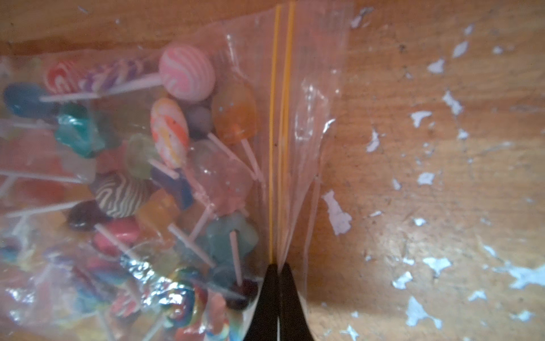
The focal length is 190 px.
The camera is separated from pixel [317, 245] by 9.1 centimetres.
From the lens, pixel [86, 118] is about 9.3 centimetres away.
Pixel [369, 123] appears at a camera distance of 7.7 centimetres.
